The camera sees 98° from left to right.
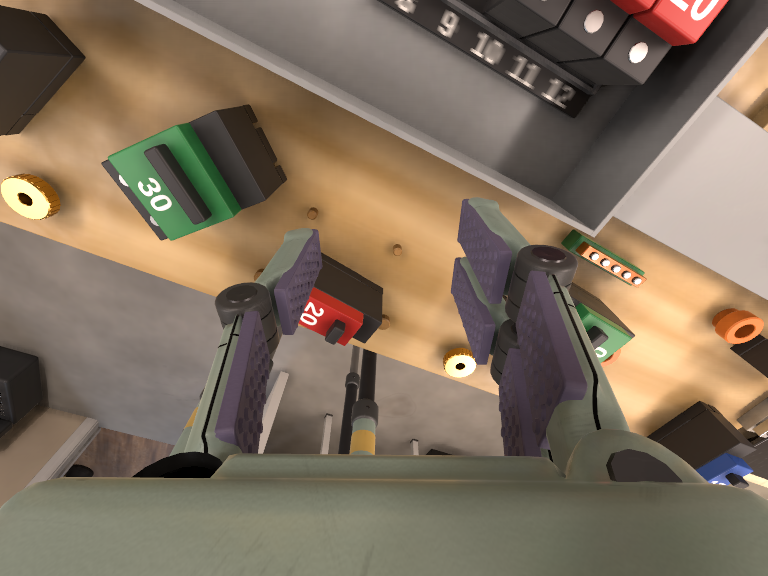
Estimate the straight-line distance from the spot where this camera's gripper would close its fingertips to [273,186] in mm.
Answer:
121

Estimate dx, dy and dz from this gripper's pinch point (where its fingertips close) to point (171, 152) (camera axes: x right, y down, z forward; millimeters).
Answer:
(-109, -60, 38)

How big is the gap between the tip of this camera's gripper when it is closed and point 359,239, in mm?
136

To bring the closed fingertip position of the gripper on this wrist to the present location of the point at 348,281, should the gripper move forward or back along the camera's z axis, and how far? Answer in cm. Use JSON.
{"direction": "forward", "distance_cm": 12.7}

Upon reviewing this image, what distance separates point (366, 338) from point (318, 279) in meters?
0.057

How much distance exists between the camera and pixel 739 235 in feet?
0.796

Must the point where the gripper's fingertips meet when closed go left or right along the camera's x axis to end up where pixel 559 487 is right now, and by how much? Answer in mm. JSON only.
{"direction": "right", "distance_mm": 17}

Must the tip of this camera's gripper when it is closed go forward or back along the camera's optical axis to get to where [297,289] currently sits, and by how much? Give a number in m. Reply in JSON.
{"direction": "back", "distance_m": 0.019}

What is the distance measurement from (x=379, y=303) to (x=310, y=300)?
0.206 ft

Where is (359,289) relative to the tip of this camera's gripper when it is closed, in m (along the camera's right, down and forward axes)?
(-0.021, 0.009, 0.128)

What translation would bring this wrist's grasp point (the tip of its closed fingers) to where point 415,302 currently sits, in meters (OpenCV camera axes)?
(0.026, 0.021, 0.163)

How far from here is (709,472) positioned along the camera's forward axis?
329mm

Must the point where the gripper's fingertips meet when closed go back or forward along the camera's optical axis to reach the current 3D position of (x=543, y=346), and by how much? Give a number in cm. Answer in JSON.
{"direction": "back", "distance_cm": 6.7}

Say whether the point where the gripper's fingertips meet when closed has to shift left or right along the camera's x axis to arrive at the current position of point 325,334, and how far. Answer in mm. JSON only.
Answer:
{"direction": "left", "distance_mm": 42}

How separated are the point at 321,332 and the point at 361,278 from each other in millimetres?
64

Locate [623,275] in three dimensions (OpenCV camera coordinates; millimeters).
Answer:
(179, -9, 249)

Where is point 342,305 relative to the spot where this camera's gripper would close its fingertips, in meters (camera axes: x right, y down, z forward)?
(-0.030, 0.020, 0.099)

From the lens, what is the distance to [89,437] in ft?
5.653

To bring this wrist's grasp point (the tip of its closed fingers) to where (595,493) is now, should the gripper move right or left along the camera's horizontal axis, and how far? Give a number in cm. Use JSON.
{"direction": "right", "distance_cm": 2.1}

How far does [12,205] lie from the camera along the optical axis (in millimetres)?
233
